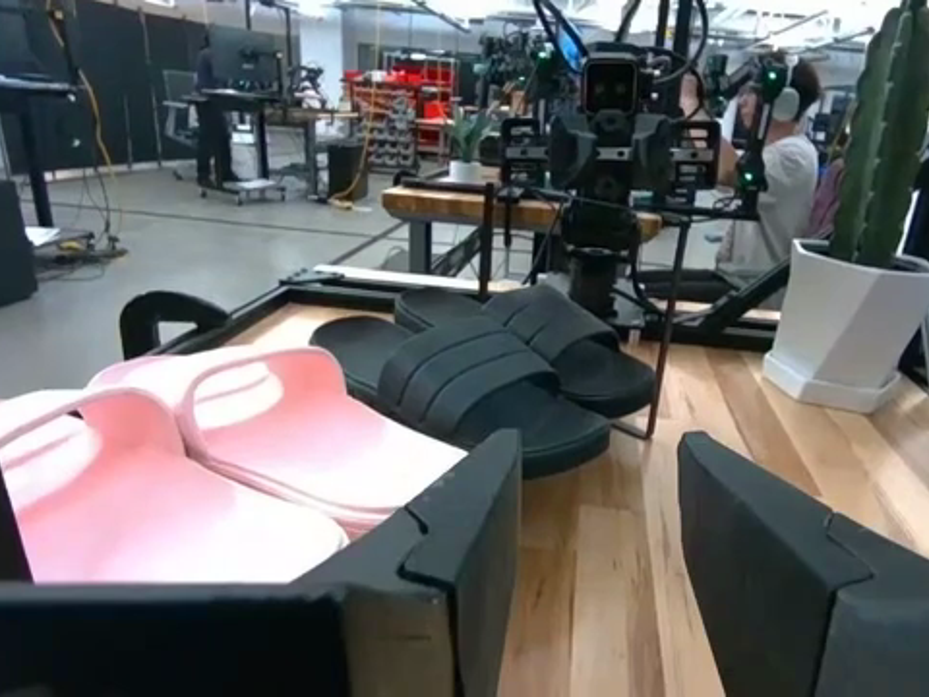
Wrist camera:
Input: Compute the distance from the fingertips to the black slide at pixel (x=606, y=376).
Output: 33.8 cm
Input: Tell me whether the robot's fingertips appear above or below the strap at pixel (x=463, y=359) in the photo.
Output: below
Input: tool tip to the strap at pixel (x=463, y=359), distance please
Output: 27.9 cm
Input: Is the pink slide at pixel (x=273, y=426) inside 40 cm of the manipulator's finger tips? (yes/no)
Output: yes
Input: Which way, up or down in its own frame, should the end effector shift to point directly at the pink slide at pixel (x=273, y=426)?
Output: down
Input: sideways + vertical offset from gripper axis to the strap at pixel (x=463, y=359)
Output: left 6.5 cm, down 7.8 cm
